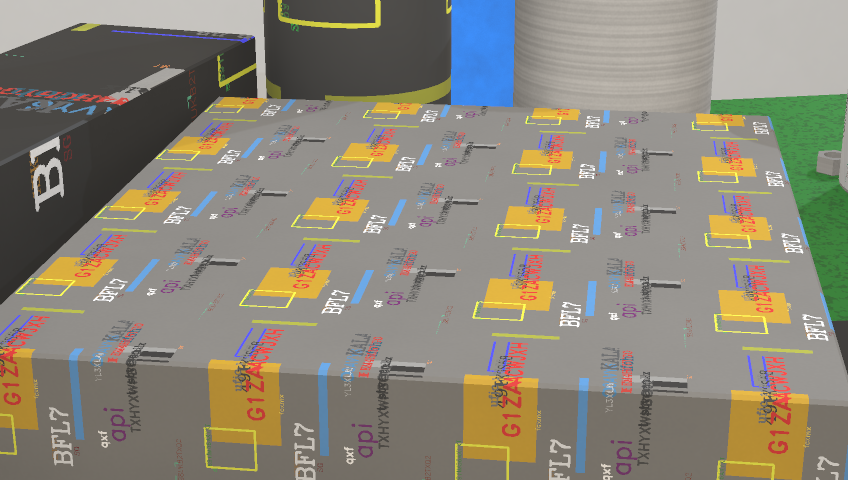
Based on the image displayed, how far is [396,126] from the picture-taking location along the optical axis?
0.466m

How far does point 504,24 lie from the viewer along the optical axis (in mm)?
1857

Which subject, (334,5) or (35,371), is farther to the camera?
(334,5)

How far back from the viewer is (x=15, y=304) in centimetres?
33.0

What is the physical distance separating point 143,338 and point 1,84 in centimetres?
17.9

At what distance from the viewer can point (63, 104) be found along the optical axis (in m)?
0.439

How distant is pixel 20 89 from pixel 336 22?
0.351 ft

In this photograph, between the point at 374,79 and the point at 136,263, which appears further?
the point at 374,79

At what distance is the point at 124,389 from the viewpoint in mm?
305

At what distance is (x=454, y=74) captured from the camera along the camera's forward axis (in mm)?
1868

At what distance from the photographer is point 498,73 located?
73.93 inches

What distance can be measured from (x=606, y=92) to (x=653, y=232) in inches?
6.27

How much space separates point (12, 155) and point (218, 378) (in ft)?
0.401

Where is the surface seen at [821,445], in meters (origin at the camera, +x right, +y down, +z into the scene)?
(0.077, 0.040, 0.288)

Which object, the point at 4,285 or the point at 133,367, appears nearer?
the point at 133,367

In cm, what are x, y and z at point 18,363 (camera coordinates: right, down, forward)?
(-8.4, 2.6, 30.7)

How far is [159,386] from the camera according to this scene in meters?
0.304

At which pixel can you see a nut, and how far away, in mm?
[829,162], 599 mm
